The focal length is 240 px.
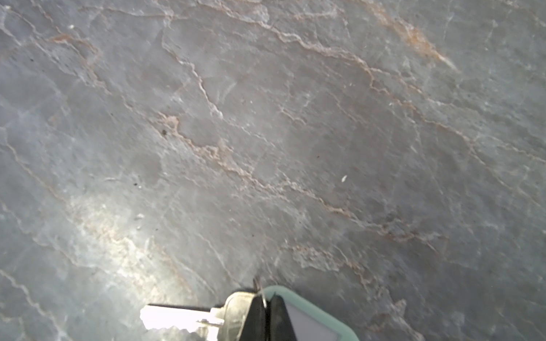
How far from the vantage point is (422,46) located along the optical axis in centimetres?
13.0

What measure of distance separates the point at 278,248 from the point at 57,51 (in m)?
0.138

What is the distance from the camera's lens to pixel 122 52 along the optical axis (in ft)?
0.386

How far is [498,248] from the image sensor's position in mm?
113

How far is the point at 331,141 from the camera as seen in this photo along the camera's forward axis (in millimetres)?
117

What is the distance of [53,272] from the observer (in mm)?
97

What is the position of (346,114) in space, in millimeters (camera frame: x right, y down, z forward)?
(36, -25, 120)

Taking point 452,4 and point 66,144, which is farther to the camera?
point 452,4

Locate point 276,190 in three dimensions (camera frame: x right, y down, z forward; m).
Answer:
(0.001, 0.008, 0.110)

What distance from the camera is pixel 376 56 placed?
12.7 cm

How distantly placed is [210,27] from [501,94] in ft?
0.496

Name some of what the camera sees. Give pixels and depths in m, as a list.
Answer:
- tagged key (176, 317): 0.098 m

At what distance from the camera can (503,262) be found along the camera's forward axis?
0.112 metres

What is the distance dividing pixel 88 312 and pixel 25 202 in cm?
5.2

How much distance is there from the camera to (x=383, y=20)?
13.1 cm

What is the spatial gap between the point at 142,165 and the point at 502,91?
18.0cm

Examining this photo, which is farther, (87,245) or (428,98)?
(428,98)
